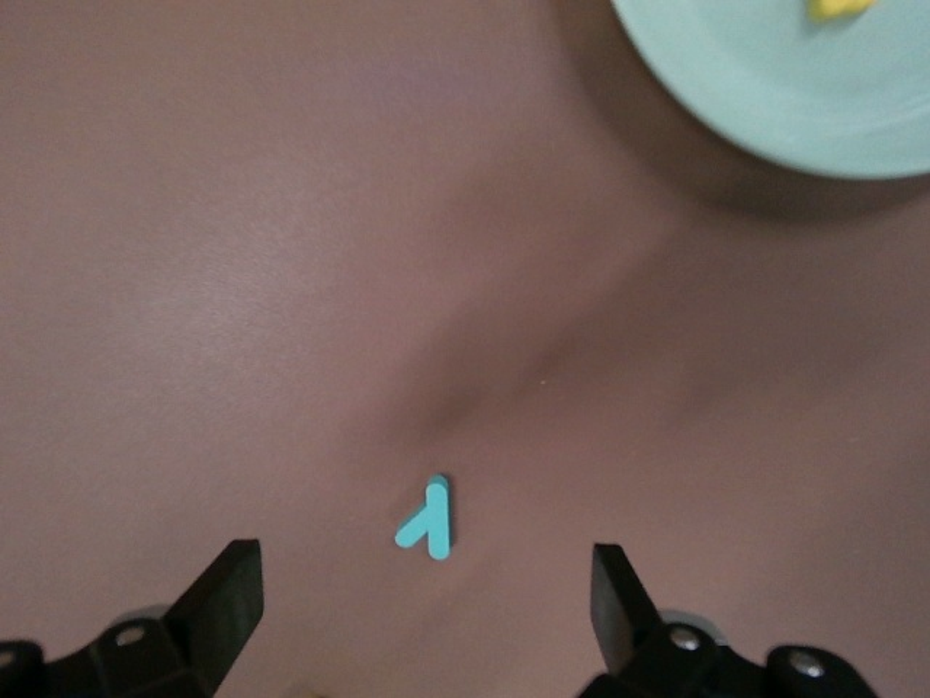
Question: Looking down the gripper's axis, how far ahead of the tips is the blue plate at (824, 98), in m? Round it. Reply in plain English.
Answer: The forward offset of the blue plate from the gripper's fingertips along the gripper's pointing direction is 0.05m.

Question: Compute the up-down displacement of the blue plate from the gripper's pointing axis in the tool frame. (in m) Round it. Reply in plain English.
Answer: In tool coordinates, the vertical delta from the gripper's pointing axis to the blue plate is 0.14m up.

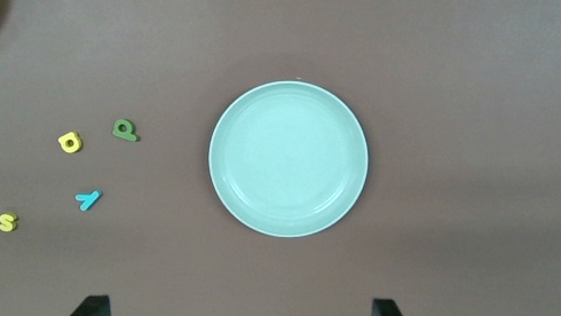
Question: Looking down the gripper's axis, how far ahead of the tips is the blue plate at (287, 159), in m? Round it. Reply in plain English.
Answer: The forward offset of the blue plate from the gripper's fingertips along the gripper's pointing direction is 0.41m.

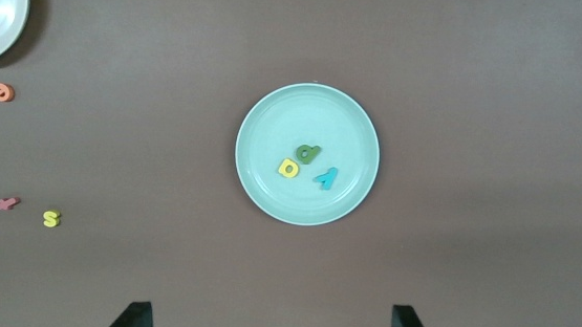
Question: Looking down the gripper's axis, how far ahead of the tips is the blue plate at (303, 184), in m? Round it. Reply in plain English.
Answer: The forward offset of the blue plate from the gripper's fingertips along the gripper's pointing direction is 0.42m.

